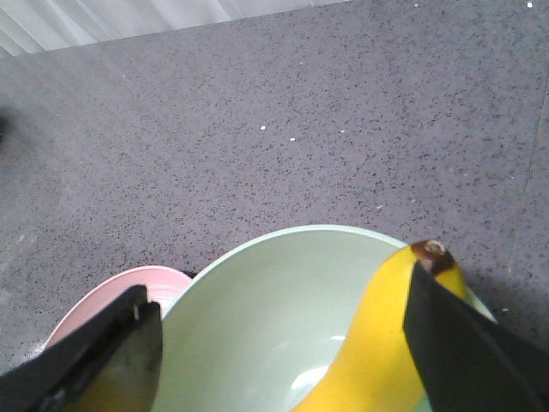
Input: Swinging the camera left or right would put the banana @ x=372, y=377 farther from the centre of view. Which is it?
(1) right
(2) left
Output: 2
Input: Suppose the image is mirrored so that its top and bottom trade places. Is the banana @ x=372, y=377 then on the left or right side?
(1) right
(2) left
Output: 1
